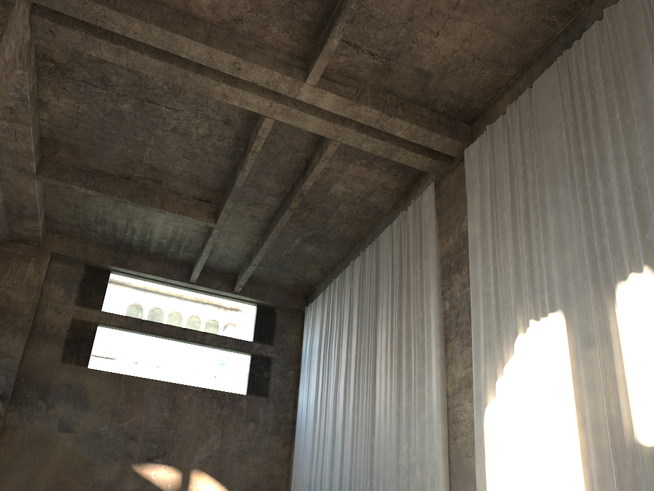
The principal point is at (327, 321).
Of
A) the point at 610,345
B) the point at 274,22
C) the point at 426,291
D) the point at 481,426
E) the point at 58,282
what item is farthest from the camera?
the point at 58,282

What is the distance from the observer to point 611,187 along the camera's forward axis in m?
7.48

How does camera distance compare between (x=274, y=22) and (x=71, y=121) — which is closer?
(x=274, y=22)

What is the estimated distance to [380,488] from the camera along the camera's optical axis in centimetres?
1148

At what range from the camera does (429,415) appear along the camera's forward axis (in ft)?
33.9

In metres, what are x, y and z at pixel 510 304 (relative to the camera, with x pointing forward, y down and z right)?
(8.94, -0.27, 2.93)

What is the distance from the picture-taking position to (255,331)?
1842cm

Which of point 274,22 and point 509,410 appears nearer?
point 509,410

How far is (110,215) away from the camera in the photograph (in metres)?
15.4

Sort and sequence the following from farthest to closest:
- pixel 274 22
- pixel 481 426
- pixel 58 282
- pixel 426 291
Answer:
pixel 58 282
pixel 426 291
pixel 274 22
pixel 481 426

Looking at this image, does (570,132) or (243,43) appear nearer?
(570,132)

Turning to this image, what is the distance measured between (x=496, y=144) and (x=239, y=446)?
11.3 meters

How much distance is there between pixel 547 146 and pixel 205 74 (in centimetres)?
602

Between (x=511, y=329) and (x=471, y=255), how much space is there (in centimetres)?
196

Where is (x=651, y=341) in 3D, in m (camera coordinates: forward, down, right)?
(6.44, 0.22, 3.72)

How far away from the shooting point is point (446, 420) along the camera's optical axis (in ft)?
33.1

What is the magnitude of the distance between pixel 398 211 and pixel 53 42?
8.04 meters

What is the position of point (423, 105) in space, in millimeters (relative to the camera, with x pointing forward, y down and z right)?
(11058, -4257, 1894)

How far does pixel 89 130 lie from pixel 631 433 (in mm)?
11875

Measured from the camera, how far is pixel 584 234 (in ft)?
25.1

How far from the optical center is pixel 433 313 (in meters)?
11.0

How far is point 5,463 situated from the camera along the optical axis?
1438cm

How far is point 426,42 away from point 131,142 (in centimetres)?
680
